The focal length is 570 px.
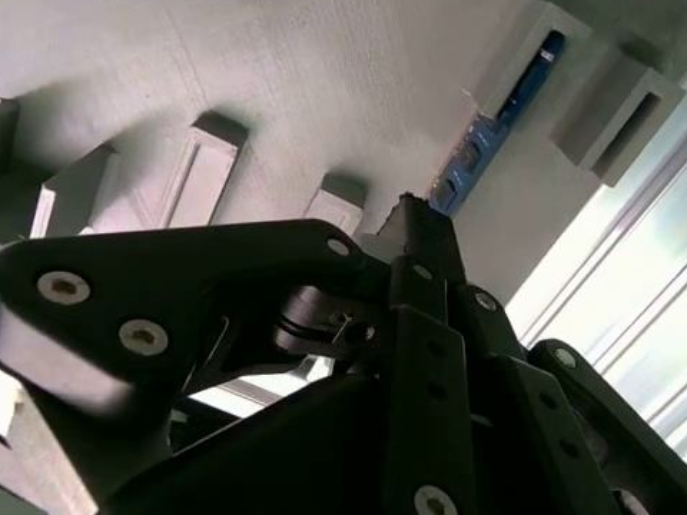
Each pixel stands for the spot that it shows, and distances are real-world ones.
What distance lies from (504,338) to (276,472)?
0.213 ft

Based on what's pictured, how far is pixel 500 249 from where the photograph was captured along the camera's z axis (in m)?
0.219

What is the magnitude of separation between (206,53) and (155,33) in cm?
1.7

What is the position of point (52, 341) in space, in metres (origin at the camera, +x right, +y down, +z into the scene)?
(-0.036, 0.010, 0.072)

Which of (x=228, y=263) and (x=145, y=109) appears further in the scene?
(x=145, y=109)

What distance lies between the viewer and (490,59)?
0.184 metres

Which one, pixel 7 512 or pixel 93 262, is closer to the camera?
pixel 93 262

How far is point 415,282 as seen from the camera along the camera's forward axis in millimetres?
120

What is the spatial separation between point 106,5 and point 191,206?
6.9 cm

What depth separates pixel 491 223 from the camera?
0.699 feet

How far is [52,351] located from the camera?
7.2 cm

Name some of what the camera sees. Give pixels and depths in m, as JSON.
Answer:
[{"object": "grey fixture tray", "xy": [321, 65], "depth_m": 0.189}]

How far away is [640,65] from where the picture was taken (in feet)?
0.541

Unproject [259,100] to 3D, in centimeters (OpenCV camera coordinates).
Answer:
(-2.8, -5.3, 19.6)

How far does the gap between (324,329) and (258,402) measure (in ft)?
0.554

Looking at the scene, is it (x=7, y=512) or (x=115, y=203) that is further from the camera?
(x=7, y=512)

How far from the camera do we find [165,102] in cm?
19.8

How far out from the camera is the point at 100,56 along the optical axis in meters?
0.193
